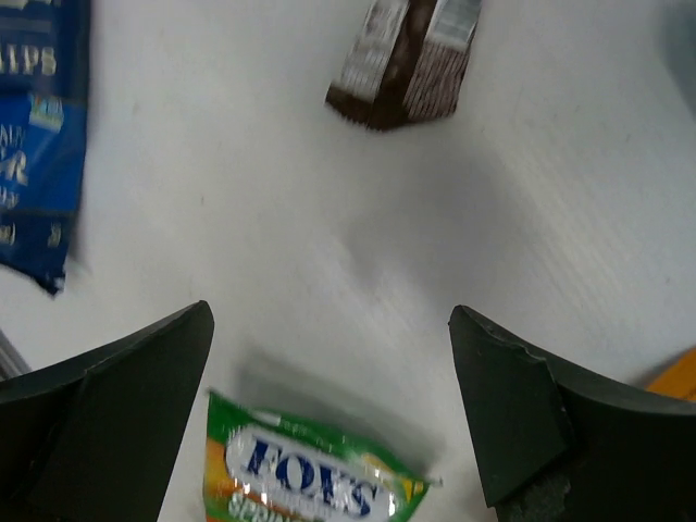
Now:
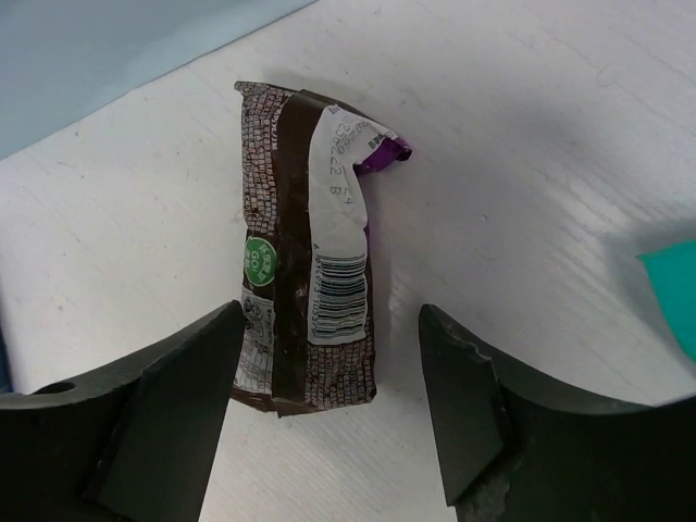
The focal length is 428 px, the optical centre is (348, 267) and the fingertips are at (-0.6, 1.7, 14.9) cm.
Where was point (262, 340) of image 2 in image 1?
[383, 40]
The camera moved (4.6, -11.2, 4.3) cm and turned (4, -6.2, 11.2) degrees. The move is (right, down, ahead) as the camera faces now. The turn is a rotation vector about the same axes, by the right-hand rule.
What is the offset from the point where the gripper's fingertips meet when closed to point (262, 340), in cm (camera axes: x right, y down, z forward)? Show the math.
Same point in image 1: (383, 40)
Lens distortion: small
Without the rotation = (383, 40) rotated by (-4, 6.2, -11.2) degrees = (387, 68)
Shift in y = 68 - 340 = -272 px
Pixels from centre = 68 - 267 = -199 px
Depth = (focal length * move down - pixels from centre * move ahead) / shift = (428 * (-11.2) - (-199) * 4.3) / (-272) = (-4793.6 - (-855.7)) / (-272) = -3937.9 / (-272) = 14.5 cm
Right of the camera = (x - centre x) * depth / focal length = (262 - 348) * 14.5 / 428 = -2.9 cm
Down from the camera = (y - centre y) * depth / focal length = (340 - 267) * 14.5 / 428 = 2.5 cm
From the fingertips = (right, down, depth) - fingertips = (-2.9, 2.5, 14.5) - (-0.6, 1.7, 14.9) = (-2.3, 0.8, -0.4) cm
Is that point where the fingertips would close? maybe
